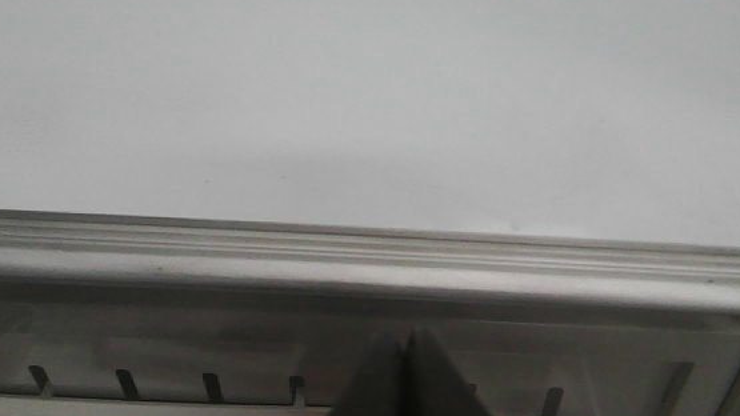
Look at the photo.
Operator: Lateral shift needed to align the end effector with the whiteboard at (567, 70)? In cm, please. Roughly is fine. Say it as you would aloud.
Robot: five centimetres right
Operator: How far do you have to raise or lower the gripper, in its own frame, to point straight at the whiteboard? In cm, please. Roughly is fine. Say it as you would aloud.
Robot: four centimetres up
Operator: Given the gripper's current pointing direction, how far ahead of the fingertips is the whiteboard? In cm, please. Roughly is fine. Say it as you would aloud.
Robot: ten centimetres
